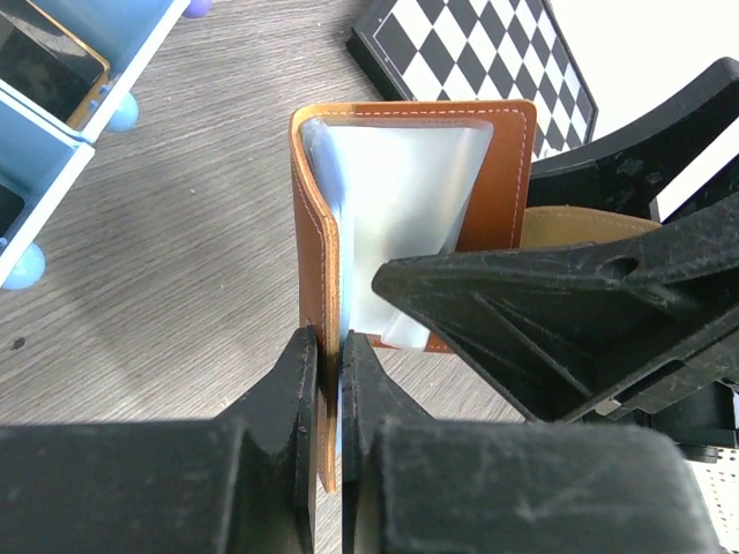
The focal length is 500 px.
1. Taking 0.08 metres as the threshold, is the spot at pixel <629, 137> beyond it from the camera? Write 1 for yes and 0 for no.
1
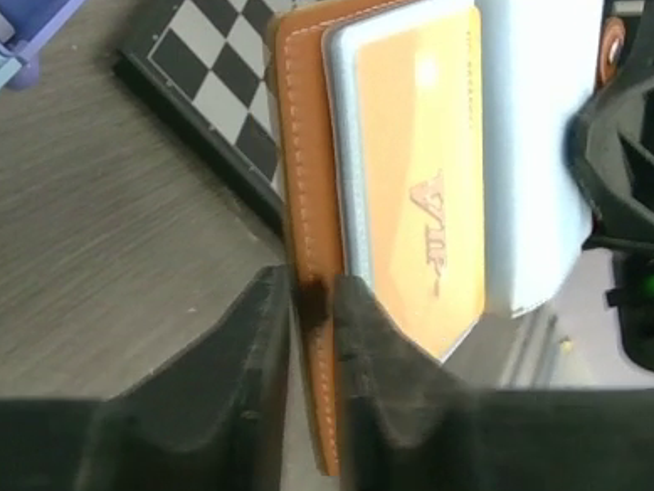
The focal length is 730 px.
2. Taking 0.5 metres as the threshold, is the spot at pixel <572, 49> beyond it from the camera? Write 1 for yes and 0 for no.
0
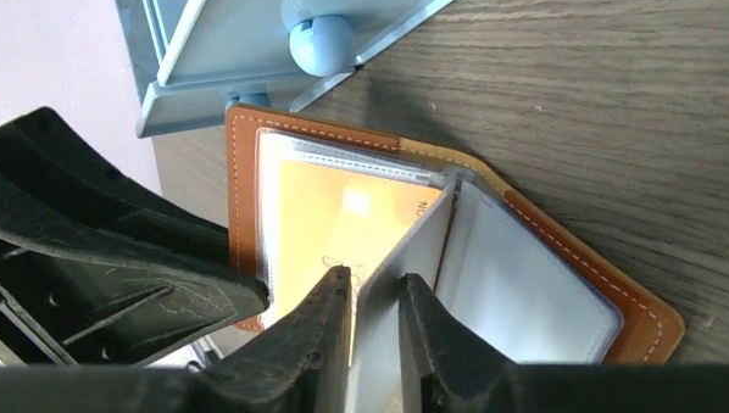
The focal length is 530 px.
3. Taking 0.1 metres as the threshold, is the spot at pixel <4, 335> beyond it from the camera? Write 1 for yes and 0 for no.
1
